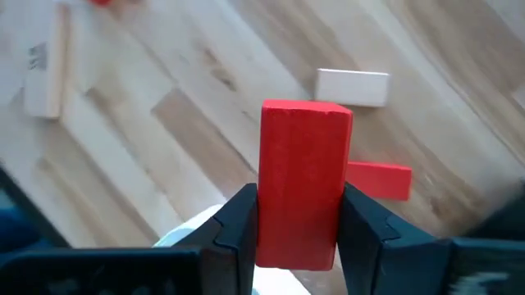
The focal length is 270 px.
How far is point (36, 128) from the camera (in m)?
0.299
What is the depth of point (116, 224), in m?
0.299
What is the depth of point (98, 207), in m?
0.300
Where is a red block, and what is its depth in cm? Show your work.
Pixel: (303, 184)
Opposite edges: (259, 182), (343, 187)
Size in pixels = sqrt((343 - 259)^2 + (187 - 182)^2) = 84 px
Physical size ≈ 2.8 cm
Distance = focal length * physical size / size in pixels = 270 * 2.8 / 84 = 9.0 cm
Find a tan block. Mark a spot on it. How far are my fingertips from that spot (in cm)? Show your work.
Where the fingertips would meet: at (293, 194), depth ≈ 10.9 cm
Tan block: at (353, 85), depth ≈ 24.1 cm
Forward = object depth - fingertip depth = 24.1 - 10.9 = 13.2 cm
Right of the fingertips ≈ 6.7 cm
Down from the fingertips ≈ -7.6 cm
Total distance = sqrt(forward^2 + right^2 + down^2) = sqrt(13.2^2 + 6.7^2 + (-7.6)^2) = 16.6 cm
